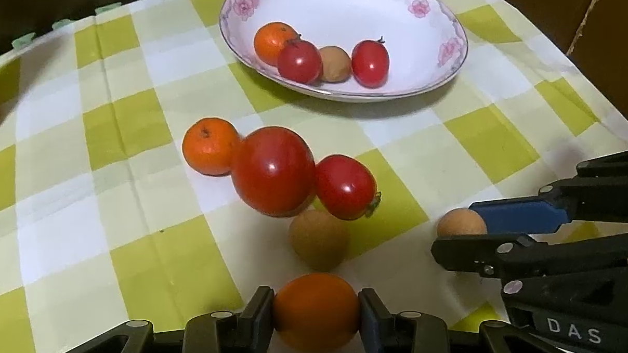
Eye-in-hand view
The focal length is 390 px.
<question>Would the lens need a longer focus distance for the oval cherry tomato @ (370, 56) than for the orange fruit @ (315, 310)?</question>
<answer>yes</answer>
<question>If someone said the oval cherry tomato @ (370, 56) is farther from the camera than the orange fruit @ (315, 310), would they be wrong or right?</question>
<answer>right</answer>
<question>If the round cherry tomato @ (272, 172) and the oval cherry tomato @ (370, 56) swapped places, on which side of the oval cherry tomato @ (370, 56) would the round cherry tomato @ (272, 172) then be in the image, right or left?</question>
<answer>right</answer>
<question>Counting items across the picture from one side, which side, right or left, should you count from for the round cherry tomato @ (272, 172) to be counted before the oval cherry tomato @ (370, 56)?</question>
<answer>left</answer>
